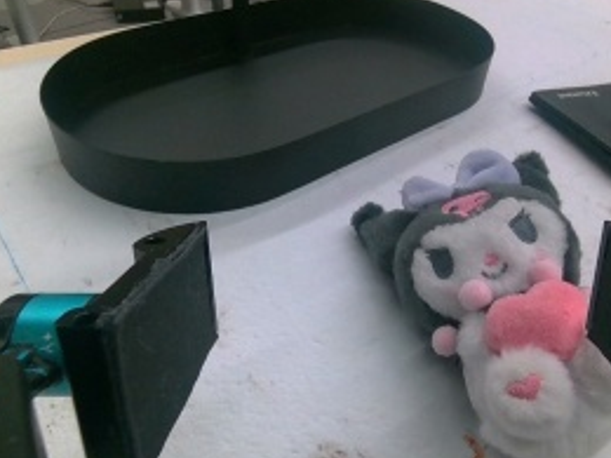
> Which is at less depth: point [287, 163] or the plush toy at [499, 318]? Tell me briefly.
It's the plush toy at [499, 318].
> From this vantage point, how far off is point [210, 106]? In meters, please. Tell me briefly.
The camera is 0.320 metres from point [210, 106].
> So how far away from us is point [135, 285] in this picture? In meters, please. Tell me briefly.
0.079 metres.
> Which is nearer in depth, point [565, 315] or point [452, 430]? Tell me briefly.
Looks like point [565, 315].
